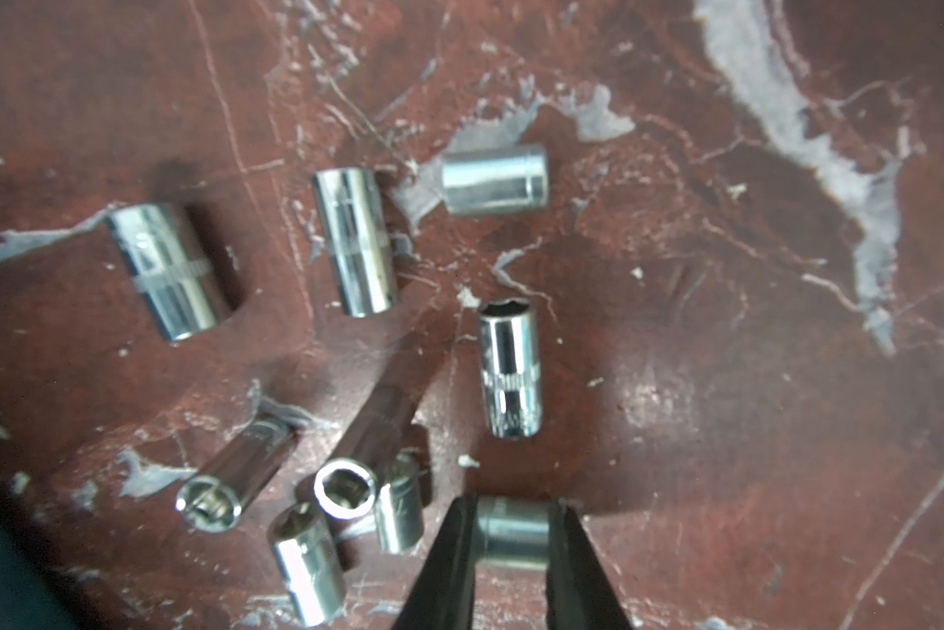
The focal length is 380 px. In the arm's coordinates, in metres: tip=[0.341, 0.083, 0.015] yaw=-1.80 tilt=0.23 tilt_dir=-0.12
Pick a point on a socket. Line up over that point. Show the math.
Socket: at (515, 533)
Going straight down, the gripper lands at: (510, 514)
Gap right in the image ~ 0.001 m
Gap up in the image ~ 0.000 m
Image right, in the arm's axes = (cos(yaw), sin(yaw)) = (cos(-1.80), sin(-1.80)) = (-0.227, -0.974)
Image up, in the arm's axes = (-sin(yaw), cos(yaw)) = (0.974, -0.227)
Move = gap right * image right + gap up * image up = 0.001 * (-0.227, -0.974) + 0.000 * (0.974, -0.227) = (0.000, -0.001) m
Goal = tip + move = (0.341, 0.083) + (0.000, -0.001) = (0.341, 0.082) m
Length of the move = sqrt(0.000**2 + (-0.001)**2) = 0.001 m
Lined up already (within 0.02 m)? 0.001 < 0.02, so yes
